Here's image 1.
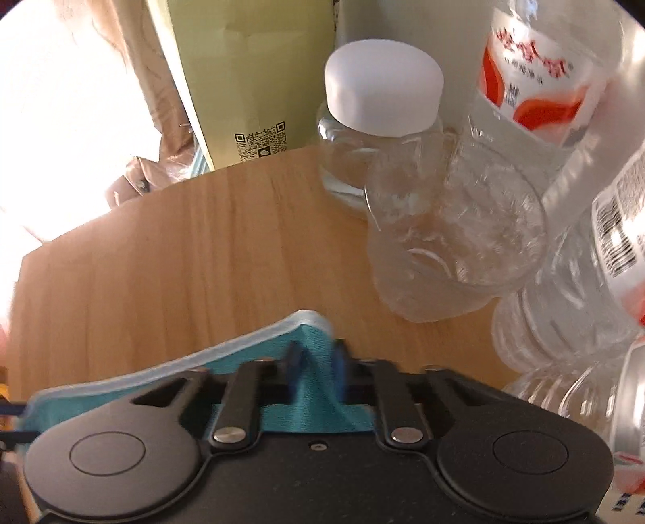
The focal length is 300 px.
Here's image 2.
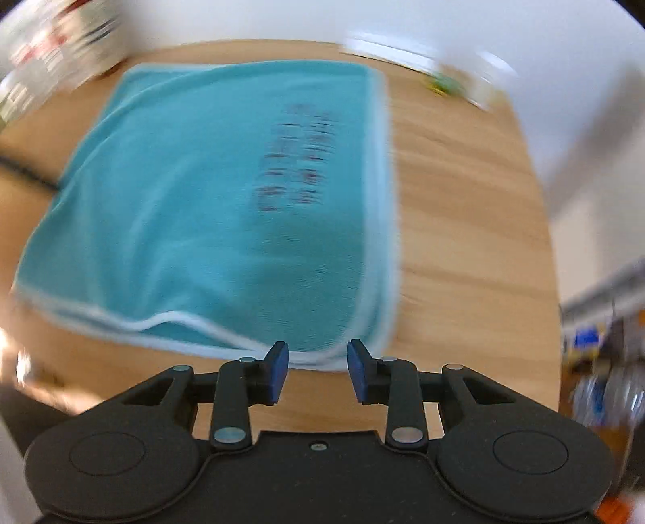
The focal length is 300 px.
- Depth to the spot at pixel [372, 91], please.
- Roughly 0.265 metres from the viewpoint.
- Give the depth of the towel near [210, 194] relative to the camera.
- Looks like 0.216 metres.
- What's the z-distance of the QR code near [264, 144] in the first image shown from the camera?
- Looks like 0.251 metres.
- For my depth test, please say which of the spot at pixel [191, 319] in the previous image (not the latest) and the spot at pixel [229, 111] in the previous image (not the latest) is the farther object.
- The spot at pixel [229, 111] in the previous image (not the latest) is deeper.
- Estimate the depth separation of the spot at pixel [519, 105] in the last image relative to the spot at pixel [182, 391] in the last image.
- The spot at pixel [519, 105] in the last image sits 0.258 metres further back.
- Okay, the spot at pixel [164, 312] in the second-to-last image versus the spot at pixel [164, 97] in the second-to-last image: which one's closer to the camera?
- the spot at pixel [164, 312] in the second-to-last image
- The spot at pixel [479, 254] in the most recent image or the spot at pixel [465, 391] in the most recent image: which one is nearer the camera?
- The spot at pixel [465, 391] in the most recent image is closer.
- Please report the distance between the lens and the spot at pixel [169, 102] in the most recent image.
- 0.257 metres or so.
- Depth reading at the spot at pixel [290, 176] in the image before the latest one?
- Estimated at 0.221 metres.
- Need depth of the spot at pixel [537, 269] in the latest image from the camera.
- Close to 0.216 metres.
